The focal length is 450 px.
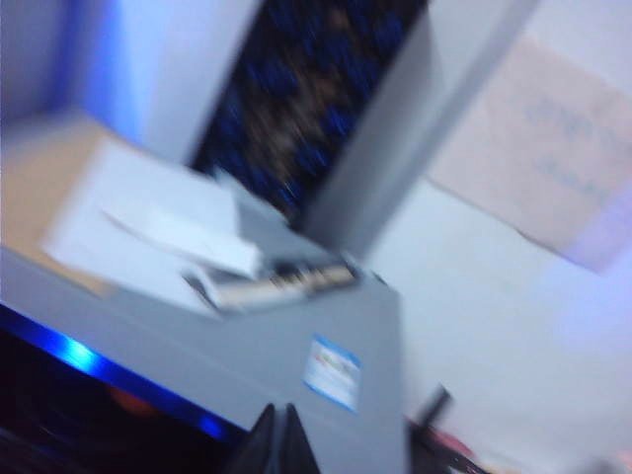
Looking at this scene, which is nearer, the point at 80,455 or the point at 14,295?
the point at 14,295

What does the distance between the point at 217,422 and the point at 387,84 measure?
61.8 cm

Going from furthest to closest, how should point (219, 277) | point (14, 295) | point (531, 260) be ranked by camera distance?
point (531, 260), point (219, 277), point (14, 295)

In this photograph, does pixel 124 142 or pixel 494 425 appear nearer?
pixel 124 142

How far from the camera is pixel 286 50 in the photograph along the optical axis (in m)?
0.68

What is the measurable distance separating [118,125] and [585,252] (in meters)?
0.83

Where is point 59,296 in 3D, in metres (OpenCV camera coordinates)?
(-0.184, 0.043, 0.317)

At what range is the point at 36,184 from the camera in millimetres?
390

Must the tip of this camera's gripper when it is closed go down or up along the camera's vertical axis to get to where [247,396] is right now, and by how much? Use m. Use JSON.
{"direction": "down", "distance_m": 0.081}

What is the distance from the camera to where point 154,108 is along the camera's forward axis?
33.26 inches

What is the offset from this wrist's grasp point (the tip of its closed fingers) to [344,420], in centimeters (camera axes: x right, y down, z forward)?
(2.7, 10.9, 26.2)

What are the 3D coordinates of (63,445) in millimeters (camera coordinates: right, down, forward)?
(-252, 206, 440)

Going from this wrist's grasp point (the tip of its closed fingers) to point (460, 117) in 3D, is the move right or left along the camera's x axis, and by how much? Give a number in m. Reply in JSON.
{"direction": "right", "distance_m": 0.196}

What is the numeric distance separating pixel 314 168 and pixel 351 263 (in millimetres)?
223

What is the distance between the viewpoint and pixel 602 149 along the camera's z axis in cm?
57.6

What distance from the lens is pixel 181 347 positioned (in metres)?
0.34

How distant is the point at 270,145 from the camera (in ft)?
2.30

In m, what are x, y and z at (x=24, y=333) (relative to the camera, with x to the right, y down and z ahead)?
(-0.199, 0.065, 0.301)

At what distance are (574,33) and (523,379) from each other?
1.717 ft

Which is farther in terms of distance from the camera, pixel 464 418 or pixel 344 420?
pixel 464 418

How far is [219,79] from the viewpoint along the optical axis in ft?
2.63

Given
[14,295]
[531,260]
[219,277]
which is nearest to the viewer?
[14,295]

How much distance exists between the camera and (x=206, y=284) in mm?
390

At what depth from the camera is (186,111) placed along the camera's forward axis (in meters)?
0.84

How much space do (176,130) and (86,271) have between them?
1.865 ft

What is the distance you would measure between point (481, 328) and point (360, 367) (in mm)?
369

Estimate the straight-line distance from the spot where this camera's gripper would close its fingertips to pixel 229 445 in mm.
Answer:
259
